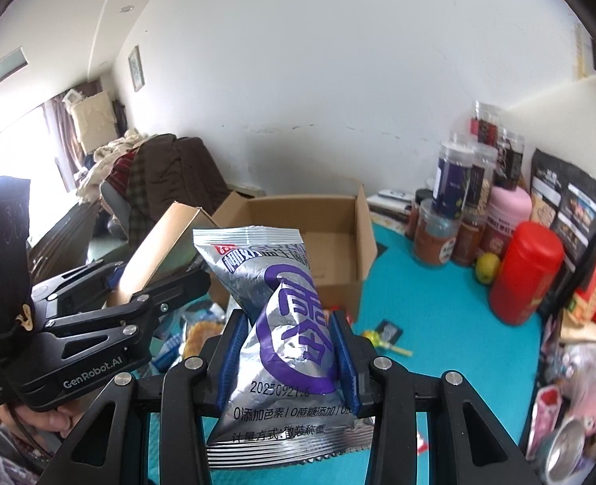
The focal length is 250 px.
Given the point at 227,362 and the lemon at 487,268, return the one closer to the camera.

point at 227,362

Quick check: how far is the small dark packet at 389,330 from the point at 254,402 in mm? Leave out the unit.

305

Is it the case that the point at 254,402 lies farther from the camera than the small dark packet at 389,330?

Nope.

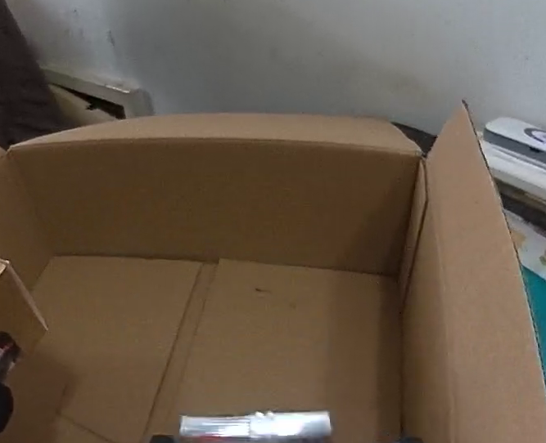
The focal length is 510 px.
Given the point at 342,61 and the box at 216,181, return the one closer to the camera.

box at 216,181

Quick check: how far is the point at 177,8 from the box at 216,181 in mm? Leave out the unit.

438

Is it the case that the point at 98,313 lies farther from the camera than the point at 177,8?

Nope.

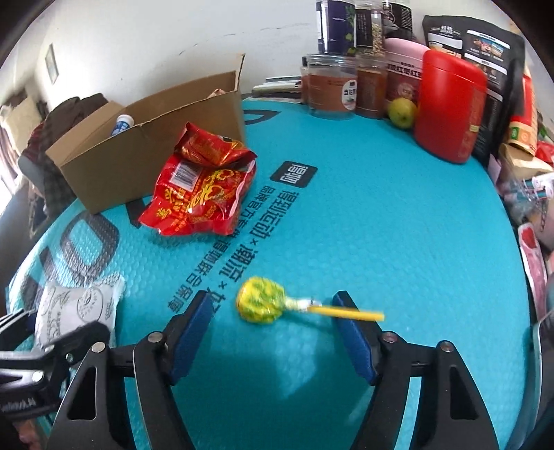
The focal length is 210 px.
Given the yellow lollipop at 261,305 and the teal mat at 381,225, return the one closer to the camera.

yellow lollipop

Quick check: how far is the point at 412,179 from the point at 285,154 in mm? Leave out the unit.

144

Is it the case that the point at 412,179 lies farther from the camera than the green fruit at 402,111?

Nope.

